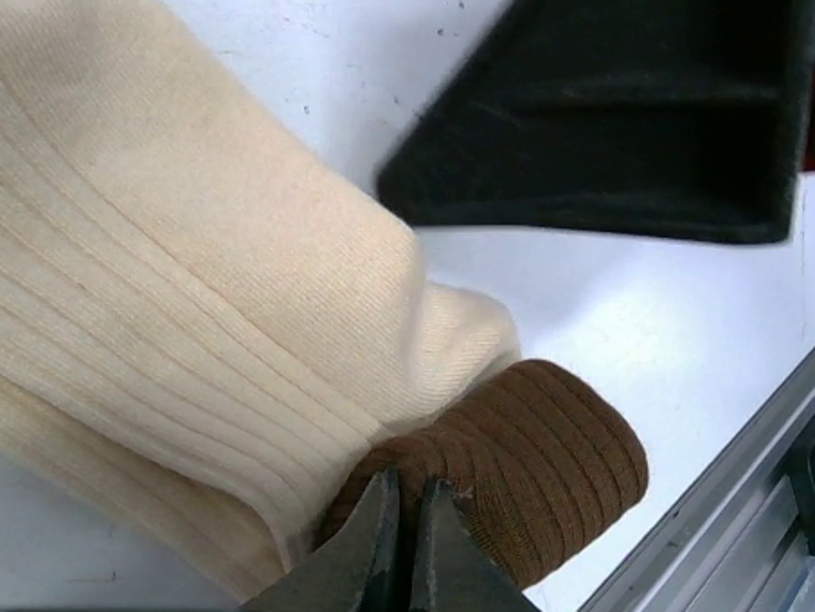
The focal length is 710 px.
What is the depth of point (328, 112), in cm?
16.8
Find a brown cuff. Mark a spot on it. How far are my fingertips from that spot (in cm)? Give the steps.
Where the fingertips would meet: at (417, 493), depth ~ 14.9 cm
Brown cuff: at (542, 463), depth ~ 15.7 cm
Ahead = object depth - fingertip depth = 15.7 - 14.9 = 0.8 cm
Right of the fingertips ~ 2.7 cm
Down from the fingertips ~ -0.6 cm
Total distance = sqrt(ahead**2 + right**2 + down**2) = sqrt(0.8**2 + 2.7**2 + (-0.6)**2) = 2.9 cm
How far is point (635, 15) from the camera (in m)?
0.117
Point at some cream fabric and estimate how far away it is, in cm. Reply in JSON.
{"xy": [130, 287], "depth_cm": 12.2}
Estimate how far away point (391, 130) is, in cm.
18.2
